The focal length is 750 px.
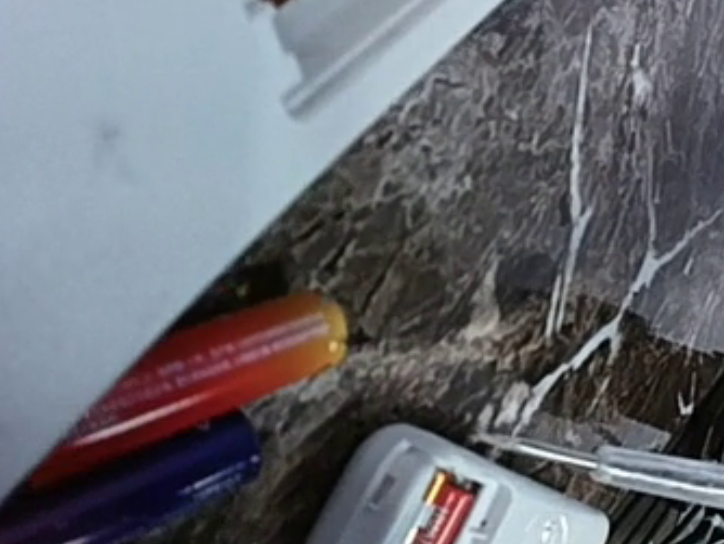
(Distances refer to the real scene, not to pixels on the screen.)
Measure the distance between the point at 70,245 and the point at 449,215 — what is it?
8.2cm

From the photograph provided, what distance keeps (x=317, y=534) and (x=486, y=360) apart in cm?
5.3

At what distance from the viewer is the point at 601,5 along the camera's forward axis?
0.14m

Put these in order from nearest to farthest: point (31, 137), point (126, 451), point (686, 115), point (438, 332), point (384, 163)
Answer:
point (31, 137) < point (126, 451) < point (384, 163) < point (438, 332) < point (686, 115)

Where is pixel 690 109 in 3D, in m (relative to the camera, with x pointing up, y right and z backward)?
(0.051, 0.104, -0.216)

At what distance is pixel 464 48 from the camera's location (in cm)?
10.9

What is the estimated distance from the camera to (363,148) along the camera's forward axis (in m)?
0.10

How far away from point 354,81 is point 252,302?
3.7 centimetres

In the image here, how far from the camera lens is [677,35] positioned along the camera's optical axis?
0.19m

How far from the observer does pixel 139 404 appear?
68 millimetres

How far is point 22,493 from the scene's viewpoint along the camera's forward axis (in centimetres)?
6.3

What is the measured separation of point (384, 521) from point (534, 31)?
0.09 m

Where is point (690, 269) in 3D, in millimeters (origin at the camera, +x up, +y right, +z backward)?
(0, 127, -269)

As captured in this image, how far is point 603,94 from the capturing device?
0.16 metres

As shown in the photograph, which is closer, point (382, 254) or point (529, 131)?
point (382, 254)

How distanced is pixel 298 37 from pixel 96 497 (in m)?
0.05

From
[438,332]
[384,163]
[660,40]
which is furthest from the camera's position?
[660,40]

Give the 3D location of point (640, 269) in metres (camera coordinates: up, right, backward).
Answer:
(0.000, 0.083, -0.211)

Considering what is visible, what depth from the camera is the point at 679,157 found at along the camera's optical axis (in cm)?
21.7

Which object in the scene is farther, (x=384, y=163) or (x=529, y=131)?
(x=529, y=131)

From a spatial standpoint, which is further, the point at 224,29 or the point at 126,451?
the point at 126,451

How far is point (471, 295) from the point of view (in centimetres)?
13.2

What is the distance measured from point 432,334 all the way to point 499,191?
1.12 inches
